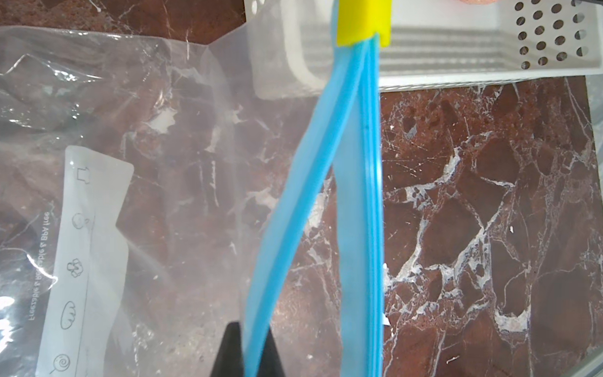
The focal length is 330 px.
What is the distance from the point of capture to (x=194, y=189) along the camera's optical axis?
22.5cm

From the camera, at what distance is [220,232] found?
0.24 meters

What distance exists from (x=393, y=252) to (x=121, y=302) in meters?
0.23

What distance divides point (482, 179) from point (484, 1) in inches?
6.62

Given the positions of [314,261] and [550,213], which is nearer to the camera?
[314,261]

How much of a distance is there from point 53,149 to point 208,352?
0.17m

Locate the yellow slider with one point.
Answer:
[363, 9]

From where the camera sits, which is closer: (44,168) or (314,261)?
(44,168)

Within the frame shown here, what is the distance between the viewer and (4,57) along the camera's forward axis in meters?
0.16

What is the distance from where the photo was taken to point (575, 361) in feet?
1.59

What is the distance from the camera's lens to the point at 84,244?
0.19 m

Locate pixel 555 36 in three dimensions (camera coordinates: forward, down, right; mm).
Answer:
(359, -145, 249)

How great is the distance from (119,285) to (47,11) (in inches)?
6.62

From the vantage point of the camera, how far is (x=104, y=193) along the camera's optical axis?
195 mm

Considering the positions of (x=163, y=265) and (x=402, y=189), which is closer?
(x=163, y=265)

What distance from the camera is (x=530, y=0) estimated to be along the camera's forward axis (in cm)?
36.9

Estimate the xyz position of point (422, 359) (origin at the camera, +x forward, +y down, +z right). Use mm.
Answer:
(346, 147, 108)

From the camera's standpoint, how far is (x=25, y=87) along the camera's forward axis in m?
0.17
